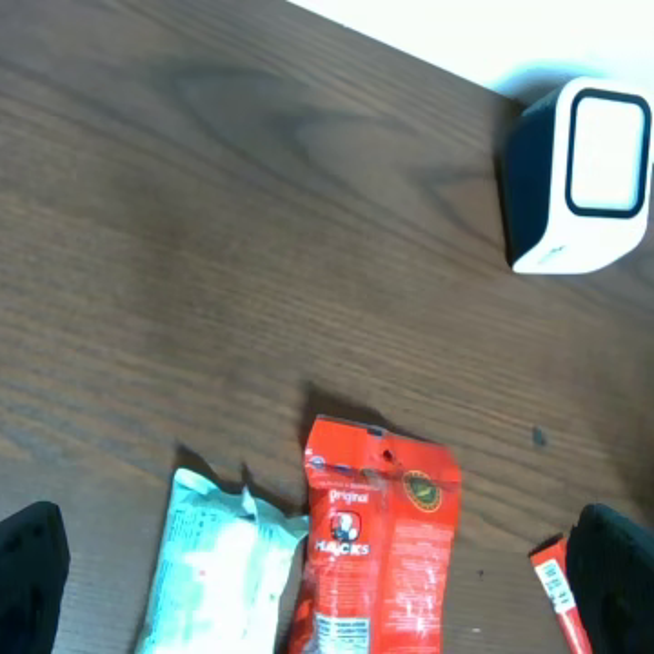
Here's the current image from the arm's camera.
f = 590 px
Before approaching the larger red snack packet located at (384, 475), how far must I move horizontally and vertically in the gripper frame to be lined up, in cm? right: 4.3 cm, down: 16.3 cm
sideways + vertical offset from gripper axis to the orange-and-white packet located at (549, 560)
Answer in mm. right: 166 mm, down: 255 mm
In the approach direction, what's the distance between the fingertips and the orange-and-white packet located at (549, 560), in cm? 22.7 cm
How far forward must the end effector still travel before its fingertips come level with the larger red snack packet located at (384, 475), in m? 0.208 m
